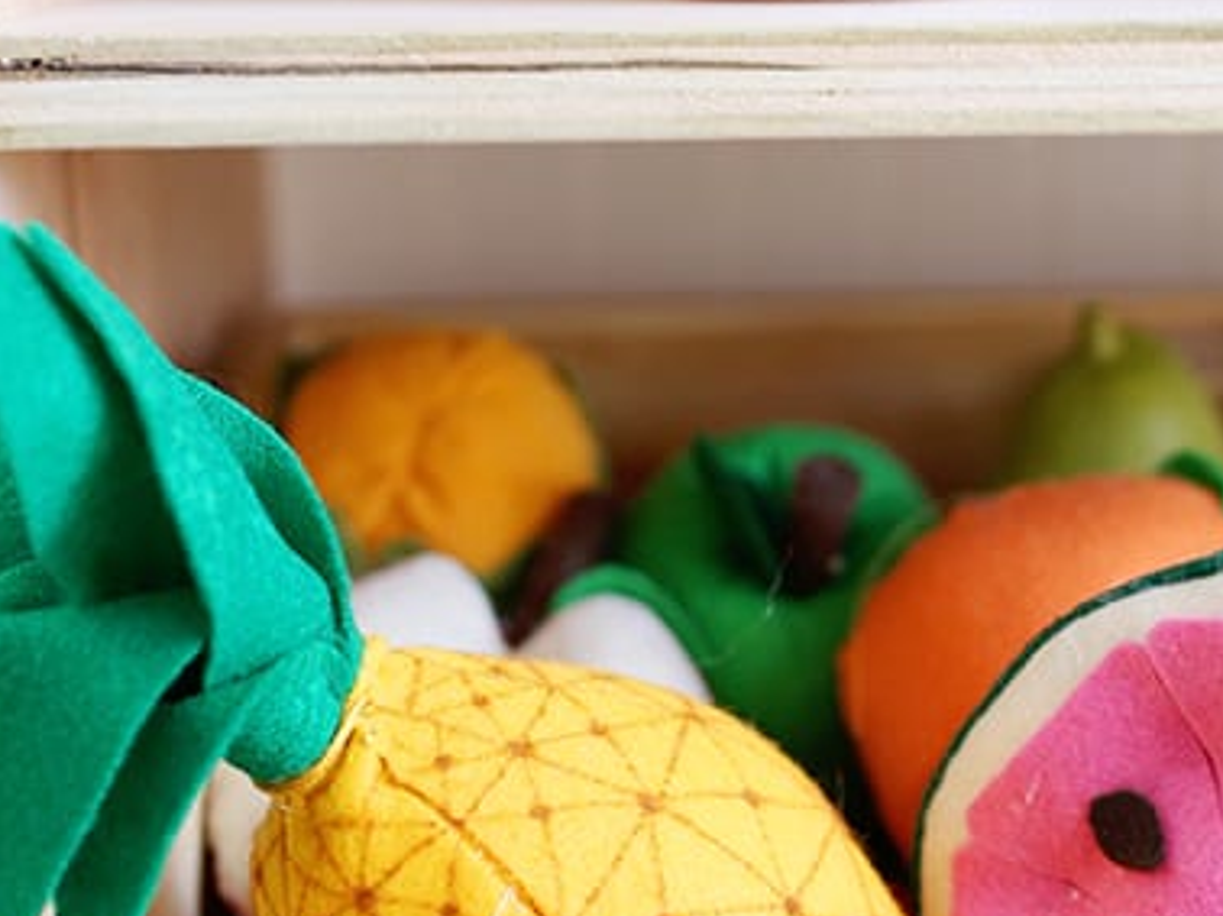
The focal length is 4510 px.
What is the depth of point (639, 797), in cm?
76.1
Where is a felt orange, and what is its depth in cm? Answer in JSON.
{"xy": [998, 610], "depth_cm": 84.3}
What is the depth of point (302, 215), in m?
1.082
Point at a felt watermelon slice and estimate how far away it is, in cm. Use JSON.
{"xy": [1201, 771], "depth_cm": 75.5}
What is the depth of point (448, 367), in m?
0.942
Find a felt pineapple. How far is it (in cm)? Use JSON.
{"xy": [338, 729], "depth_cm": 74.7}
